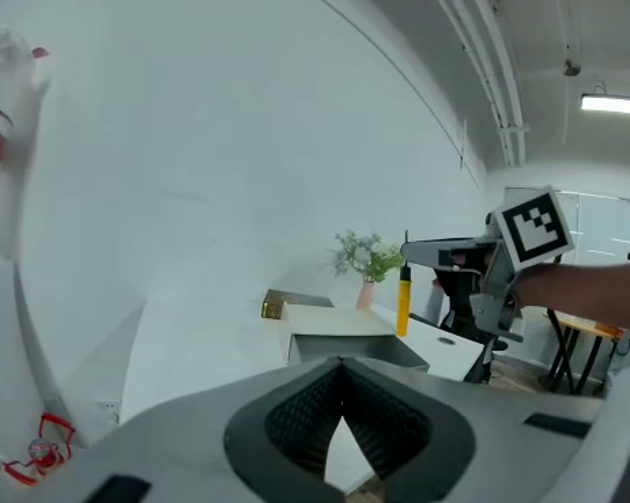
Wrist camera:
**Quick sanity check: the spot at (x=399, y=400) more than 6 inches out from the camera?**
nope

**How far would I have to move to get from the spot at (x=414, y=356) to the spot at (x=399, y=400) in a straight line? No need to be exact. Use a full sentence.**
Between the spot at (x=414, y=356) and the spot at (x=399, y=400), the distance is 15 inches.

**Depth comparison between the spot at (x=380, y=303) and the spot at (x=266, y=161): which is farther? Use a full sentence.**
Seen from the camera, of the spot at (x=380, y=303) and the spot at (x=266, y=161) the further one is the spot at (x=380, y=303).

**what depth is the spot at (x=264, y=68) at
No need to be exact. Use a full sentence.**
From the lens, the spot at (x=264, y=68) is about 23 inches away.

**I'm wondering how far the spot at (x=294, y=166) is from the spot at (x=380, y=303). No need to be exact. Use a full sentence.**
A straight line from the spot at (x=380, y=303) to the spot at (x=294, y=166) would be 35 inches long.

